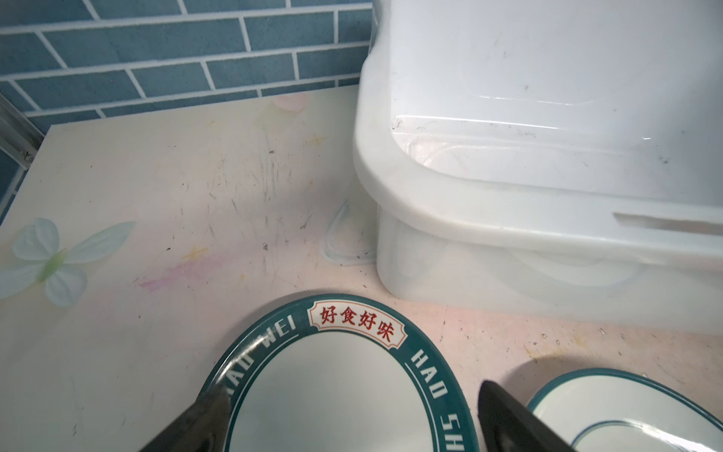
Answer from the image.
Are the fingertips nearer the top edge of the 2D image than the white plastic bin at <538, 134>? no
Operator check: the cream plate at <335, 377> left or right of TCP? left
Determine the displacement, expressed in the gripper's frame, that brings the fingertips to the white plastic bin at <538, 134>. 0.258 metres to the right, then 0.062 metres up, then 0.305 metres forward
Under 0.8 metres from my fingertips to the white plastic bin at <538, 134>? yes
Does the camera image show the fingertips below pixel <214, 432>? no
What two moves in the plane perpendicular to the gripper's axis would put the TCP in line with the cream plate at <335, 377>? 0.010 metres to the left, then 0.074 metres down
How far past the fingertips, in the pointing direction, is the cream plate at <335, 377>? ~0.064 metres
